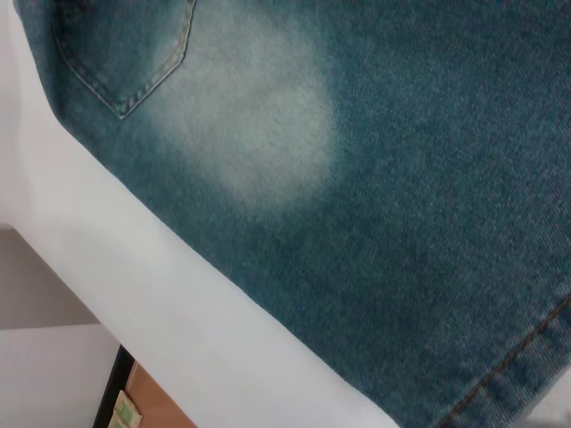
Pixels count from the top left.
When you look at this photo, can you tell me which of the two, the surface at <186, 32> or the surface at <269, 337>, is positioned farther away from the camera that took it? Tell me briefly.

The surface at <186, 32> is deeper.

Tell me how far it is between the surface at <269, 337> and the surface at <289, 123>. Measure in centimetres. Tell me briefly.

Just about 10.3 cm.

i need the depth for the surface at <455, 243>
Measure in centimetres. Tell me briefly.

Somewhere near 20.3 cm.

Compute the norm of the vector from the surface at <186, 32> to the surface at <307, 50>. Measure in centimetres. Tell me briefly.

~9.2 cm

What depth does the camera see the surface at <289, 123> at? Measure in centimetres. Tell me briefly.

26.0 cm.

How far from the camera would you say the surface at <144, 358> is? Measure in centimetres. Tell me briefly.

31.4 cm.

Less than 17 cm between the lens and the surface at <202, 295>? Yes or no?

no

